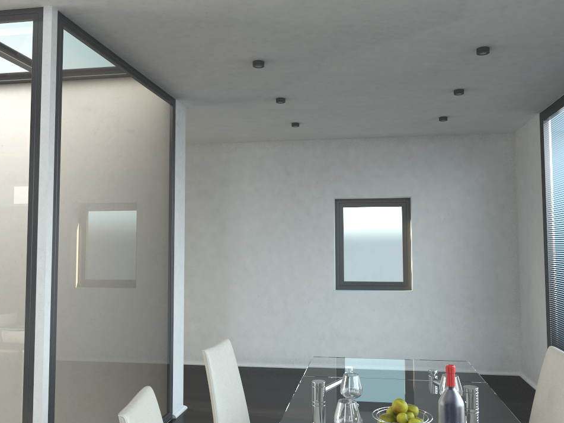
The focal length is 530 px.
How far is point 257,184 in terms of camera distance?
6.39 m

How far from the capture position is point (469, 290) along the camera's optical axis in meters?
5.91

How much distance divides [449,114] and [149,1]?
3.32m

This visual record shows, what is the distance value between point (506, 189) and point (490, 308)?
53.2 inches

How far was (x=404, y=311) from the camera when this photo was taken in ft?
19.7

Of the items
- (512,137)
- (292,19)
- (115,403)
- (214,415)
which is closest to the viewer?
(214,415)

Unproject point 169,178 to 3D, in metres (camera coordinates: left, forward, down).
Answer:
(0.94, 4.39, -0.28)

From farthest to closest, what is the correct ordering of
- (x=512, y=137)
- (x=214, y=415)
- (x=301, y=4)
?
1. (x=512, y=137)
2. (x=301, y=4)
3. (x=214, y=415)

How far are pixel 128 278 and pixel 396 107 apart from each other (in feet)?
9.23

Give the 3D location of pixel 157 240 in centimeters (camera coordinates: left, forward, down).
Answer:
(98, 413, 23)

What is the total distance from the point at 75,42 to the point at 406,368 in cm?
264

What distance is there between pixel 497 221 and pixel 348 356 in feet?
7.54

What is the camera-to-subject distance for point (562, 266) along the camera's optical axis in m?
4.52

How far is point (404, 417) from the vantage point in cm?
176

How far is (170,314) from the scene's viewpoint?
14.4ft

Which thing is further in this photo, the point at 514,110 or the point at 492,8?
the point at 514,110

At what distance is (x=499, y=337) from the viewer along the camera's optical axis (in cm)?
583

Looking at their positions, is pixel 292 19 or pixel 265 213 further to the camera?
pixel 265 213

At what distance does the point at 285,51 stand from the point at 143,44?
2.98 feet

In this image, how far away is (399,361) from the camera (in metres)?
3.15

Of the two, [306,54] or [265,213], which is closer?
[306,54]

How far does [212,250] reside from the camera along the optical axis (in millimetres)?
6431

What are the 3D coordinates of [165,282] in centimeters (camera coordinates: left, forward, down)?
(95, 428, 58)
